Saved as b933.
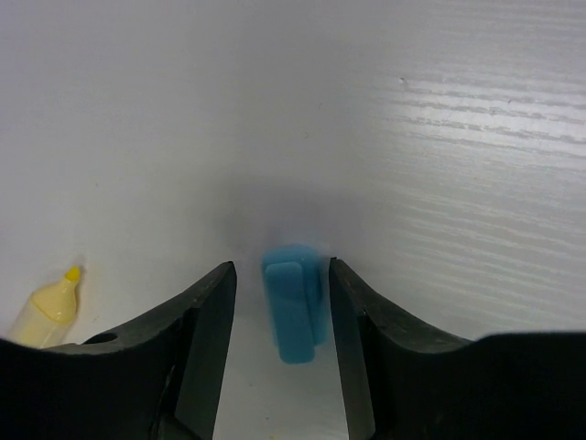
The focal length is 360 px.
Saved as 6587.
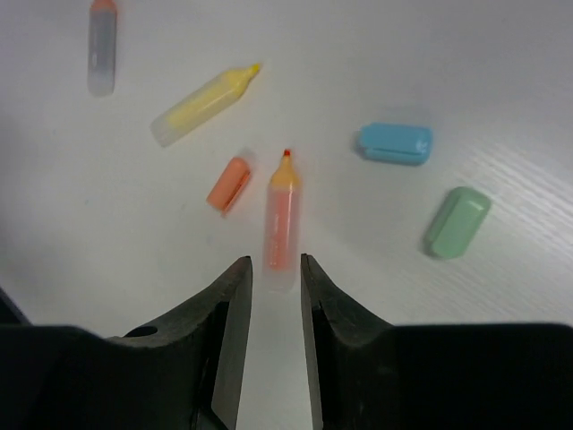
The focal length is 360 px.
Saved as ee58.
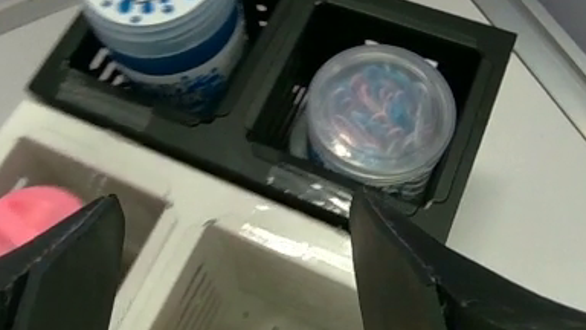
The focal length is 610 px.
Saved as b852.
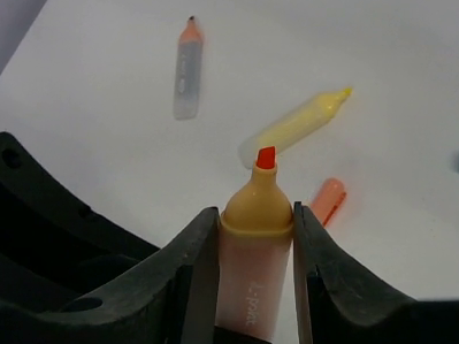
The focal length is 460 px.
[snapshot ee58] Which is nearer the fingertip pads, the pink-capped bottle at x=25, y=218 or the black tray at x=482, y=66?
My pick is the pink-capped bottle.
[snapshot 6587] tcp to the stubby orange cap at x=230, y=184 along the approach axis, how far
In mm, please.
Around 103 millimeters forward.
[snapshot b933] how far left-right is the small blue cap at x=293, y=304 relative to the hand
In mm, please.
5 millimeters to the right, roughly.
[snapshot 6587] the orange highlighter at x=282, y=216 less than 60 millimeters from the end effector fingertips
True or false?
False
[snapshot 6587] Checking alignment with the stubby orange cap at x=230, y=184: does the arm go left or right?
That's left.
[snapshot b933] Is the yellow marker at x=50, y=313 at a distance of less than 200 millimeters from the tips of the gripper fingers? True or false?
True
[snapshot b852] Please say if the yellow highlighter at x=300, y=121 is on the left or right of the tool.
The answer is right.
